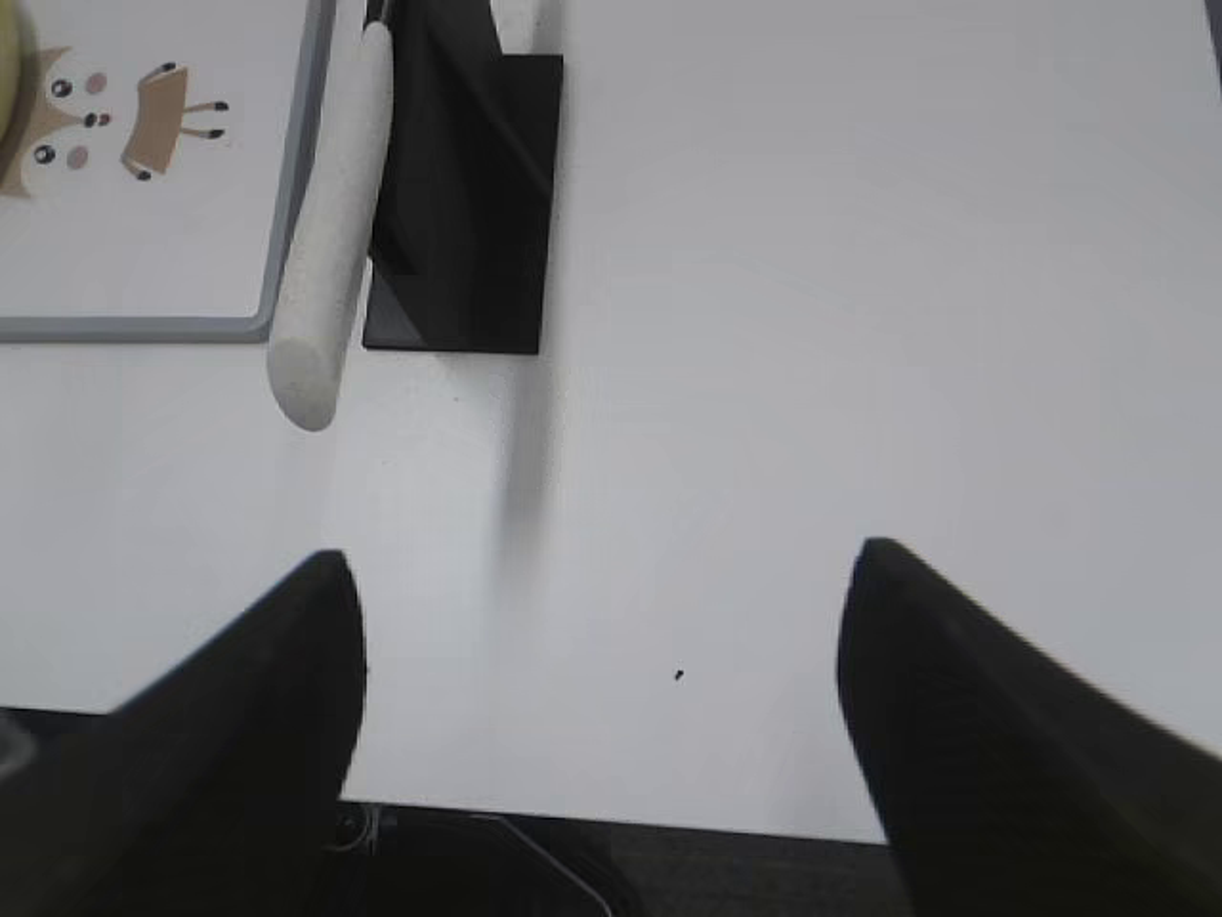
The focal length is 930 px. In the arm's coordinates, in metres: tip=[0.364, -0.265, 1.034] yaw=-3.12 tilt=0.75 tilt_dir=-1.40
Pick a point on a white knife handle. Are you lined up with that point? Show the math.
White knife handle: pixel (325, 266)
Where the gripper would land if lowered straight down: (686, 690)
Error right in the picture: about -0.090 m
Error up in the picture: about 0.111 m
Picture right, in the arm's axes = (cos(yaw), sin(yaw)) = (cos(-3.12), sin(-3.12)) = (-1.000, -0.022)
Picture up, in the arm's axes = (-sin(yaw), cos(yaw)) = (0.022, -1.000)
Move = error right * picture right + error up * picture up = -0.090 * (-1.000, -0.022) + 0.111 * (0.022, -1.000) = (0.092, -0.109) m
New position = tip + move = (0.364, -0.265) + (0.092, -0.109) = (0.456, -0.374) m
Length of the move = sqrt(0.092^2 + (-0.109)^2) = 0.143 m
Lined up (within 0.02 m)? 0.143 >= 0.02, so no
